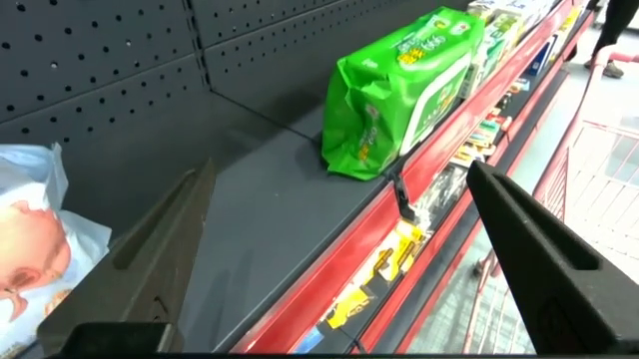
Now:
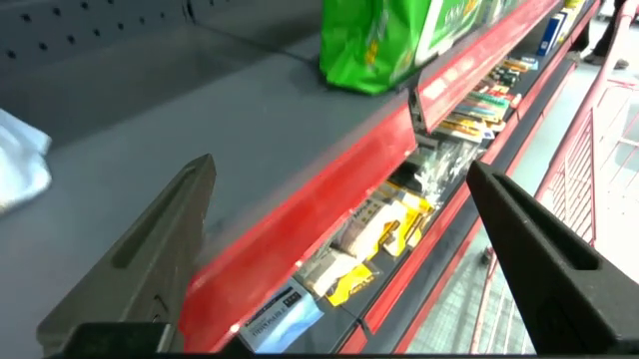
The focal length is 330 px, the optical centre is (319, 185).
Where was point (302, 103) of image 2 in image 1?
[307, 188]
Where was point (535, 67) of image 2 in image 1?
[527, 87]
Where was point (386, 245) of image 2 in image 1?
[381, 271]
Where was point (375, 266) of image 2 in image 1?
[371, 291]
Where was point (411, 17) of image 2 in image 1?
[394, 132]
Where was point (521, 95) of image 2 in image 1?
[512, 117]
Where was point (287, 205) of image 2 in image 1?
[298, 291]
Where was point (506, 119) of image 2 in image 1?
[496, 142]
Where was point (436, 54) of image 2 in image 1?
[418, 142]
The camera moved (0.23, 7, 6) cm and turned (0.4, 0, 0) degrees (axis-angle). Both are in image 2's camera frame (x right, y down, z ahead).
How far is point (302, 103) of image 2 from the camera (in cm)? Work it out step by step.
Same point in image 1: (307, 188)
Lens distortion: small
Without the rotation = (307, 188) rotated by (-0.4, 0, 0) degrees = (307, 190)
Parallax in y = 190 - 103 = 87 px
Pixels from centre = 190 - 185 = 5 px
Depth = (focal length * move down - pixels from centre * move ahead) / parallax = (330 * 7 - 5 * 6) / 87 = (2310 - 30) / 87 = 2280 / 87 = 26.2 cm
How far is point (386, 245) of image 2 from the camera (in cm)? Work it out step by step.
Same point in image 1: (381, 271)
Lens distortion: small
Without the rotation = (381, 271) rotated by (-0.4, 0, 0) degrees = (381, 273)
Parallax in y = 273 - 245 = 28 px
Pixels from centre = 273 - 185 = 88 px
Depth = (focal length * move down - pixels from centre * move ahead) / parallax = (330 * 7 - 88 * 6) / 28 = (2310 - 528) / 28 = 1782 / 28 = 63.6 cm
